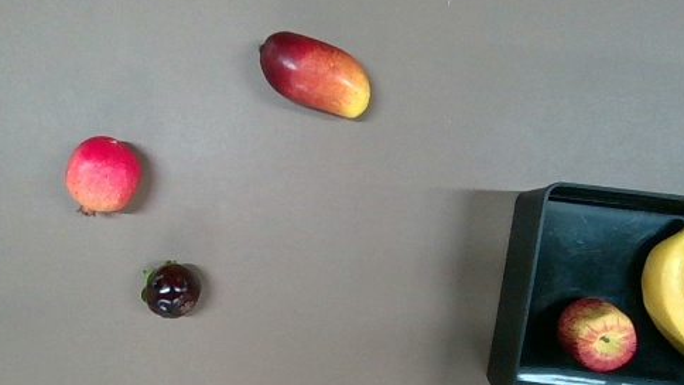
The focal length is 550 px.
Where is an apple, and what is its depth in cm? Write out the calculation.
Location: (597, 333)
Opposite edges: (573, 358), (621, 310)
Size in the image = sqrt((621 - 573)**2 + (358 - 310)**2) = 68 px
True size ~ 6.9 cm
Distance = focal length * true size / size in the image = 550 * 6.9 / 68 = 55.8 cm
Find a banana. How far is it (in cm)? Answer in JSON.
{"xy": [666, 275], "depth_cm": 57.7}
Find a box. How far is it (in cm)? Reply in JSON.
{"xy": [581, 241], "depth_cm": 61.0}
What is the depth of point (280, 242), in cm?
62.3
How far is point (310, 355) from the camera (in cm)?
64.3
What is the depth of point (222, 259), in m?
0.630
